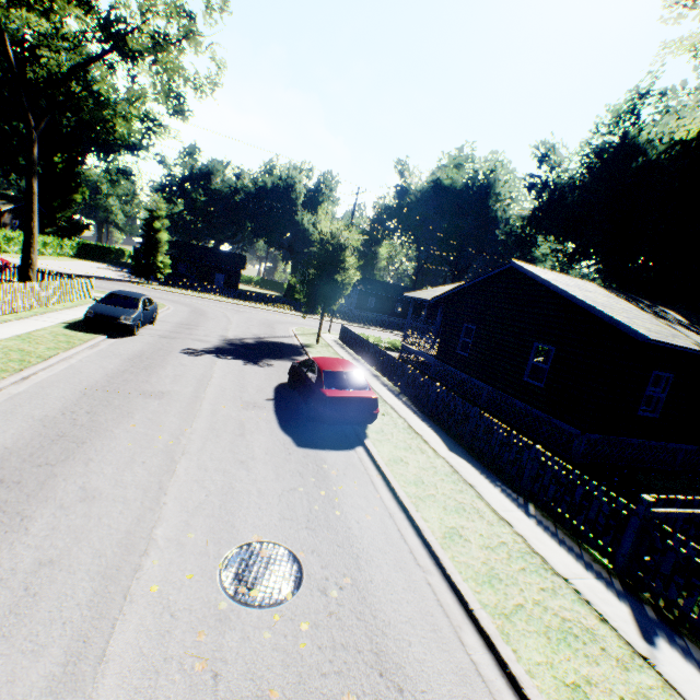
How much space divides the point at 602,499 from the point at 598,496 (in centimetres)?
7

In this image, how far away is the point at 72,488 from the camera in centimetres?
561

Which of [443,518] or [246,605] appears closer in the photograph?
[246,605]

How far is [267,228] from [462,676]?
5920cm

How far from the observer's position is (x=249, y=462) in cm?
750

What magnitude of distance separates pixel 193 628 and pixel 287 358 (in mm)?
14160

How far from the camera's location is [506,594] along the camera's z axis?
5.25 metres

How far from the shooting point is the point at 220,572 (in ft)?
15.4

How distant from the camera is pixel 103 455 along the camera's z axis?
21.7 ft

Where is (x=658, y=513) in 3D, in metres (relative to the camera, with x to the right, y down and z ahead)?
(5.55, 2.93, 6.28)

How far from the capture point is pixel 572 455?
38.9ft

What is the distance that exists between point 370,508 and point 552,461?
4458 millimetres

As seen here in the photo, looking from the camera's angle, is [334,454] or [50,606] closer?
[50,606]

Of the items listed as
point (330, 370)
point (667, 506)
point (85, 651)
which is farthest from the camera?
point (330, 370)

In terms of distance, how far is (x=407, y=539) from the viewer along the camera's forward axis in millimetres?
6164

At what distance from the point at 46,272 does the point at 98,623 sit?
24704 millimetres

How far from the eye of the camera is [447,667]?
410 centimetres

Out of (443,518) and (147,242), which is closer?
(443,518)

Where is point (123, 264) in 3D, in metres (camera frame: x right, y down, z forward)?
(-38.93, -14.73, 60.03)

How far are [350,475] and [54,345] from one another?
1115cm

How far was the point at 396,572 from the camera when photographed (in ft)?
17.6

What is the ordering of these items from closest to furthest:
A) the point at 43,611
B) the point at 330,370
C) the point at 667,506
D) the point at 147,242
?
the point at 43,611, the point at 667,506, the point at 330,370, the point at 147,242

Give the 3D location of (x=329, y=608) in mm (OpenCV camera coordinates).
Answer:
(-261, 3334, 4512)
